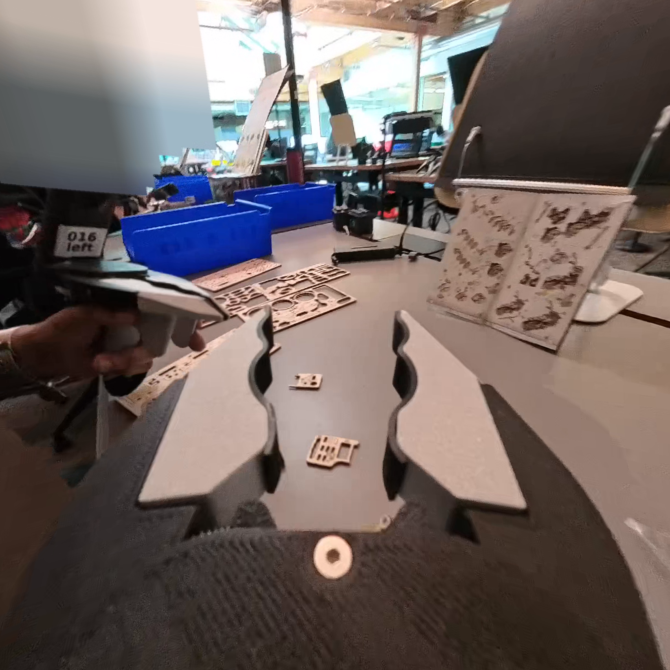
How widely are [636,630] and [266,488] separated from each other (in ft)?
0.223

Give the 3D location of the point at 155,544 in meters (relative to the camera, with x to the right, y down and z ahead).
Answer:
(-0.031, 0.036, 0.054)

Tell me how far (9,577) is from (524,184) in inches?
22.92

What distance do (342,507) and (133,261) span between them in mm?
604

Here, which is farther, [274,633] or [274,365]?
[274,365]

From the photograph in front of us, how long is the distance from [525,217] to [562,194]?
40mm

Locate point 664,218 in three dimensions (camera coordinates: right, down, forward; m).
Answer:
(0.320, -0.113, 0.309)

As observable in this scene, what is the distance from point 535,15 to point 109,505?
2.155 ft

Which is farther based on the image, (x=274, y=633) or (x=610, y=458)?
(x=610, y=458)

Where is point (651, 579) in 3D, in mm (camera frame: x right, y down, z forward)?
(173, 133, 171)

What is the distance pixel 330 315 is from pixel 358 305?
0.165 ft

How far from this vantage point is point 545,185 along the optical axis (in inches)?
14.93

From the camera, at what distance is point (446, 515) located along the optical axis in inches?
2.55

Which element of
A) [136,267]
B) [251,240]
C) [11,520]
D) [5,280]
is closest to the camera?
[11,520]

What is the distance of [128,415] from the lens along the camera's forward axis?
311 millimetres

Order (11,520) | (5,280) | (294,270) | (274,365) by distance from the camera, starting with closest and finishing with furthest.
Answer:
(11,520)
(274,365)
(294,270)
(5,280)

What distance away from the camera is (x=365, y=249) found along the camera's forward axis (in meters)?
0.669

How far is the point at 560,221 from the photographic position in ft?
1.164

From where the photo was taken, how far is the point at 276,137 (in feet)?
16.349

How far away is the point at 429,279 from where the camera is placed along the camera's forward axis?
566 mm

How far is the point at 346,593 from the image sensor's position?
45mm

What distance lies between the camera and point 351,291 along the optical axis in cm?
54.2

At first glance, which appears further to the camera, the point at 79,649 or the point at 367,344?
the point at 367,344
